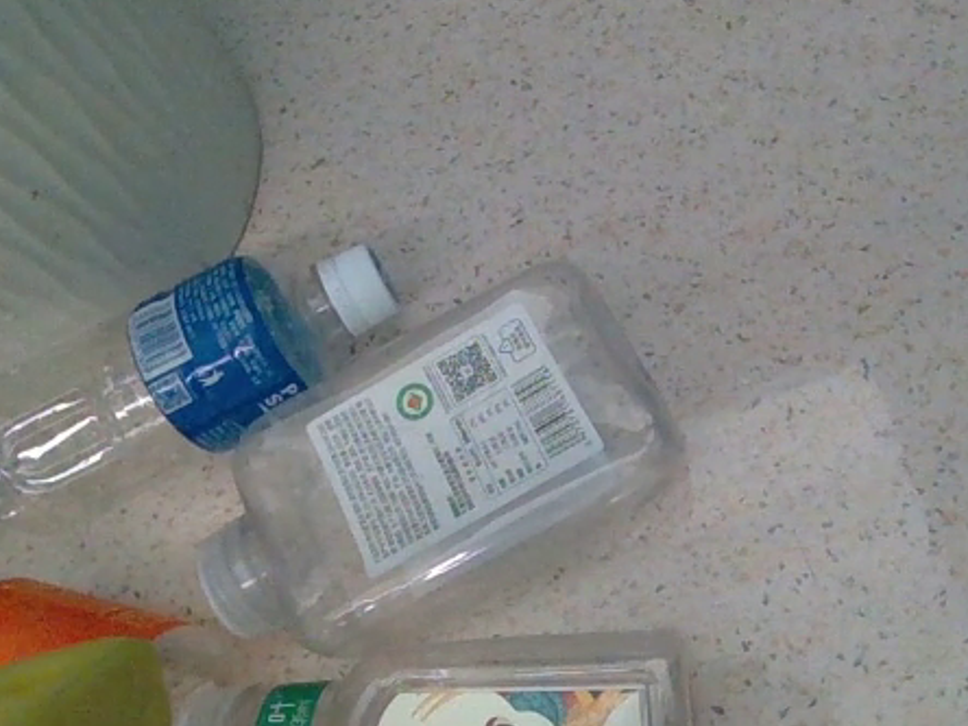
If someone wants the gripper to back off from the blue-labelled bottle at (225, 345), which way, right or left, should they move it in the camera's view?
A. left B. right
Answer:
B
Once the picture is given a quarter turn to the right, is the blue-labelled bottle at (225, 345) positioned higher or lower than the white-labelled bottle at (511, 421)?
A. higher B. lower
Answer:
A
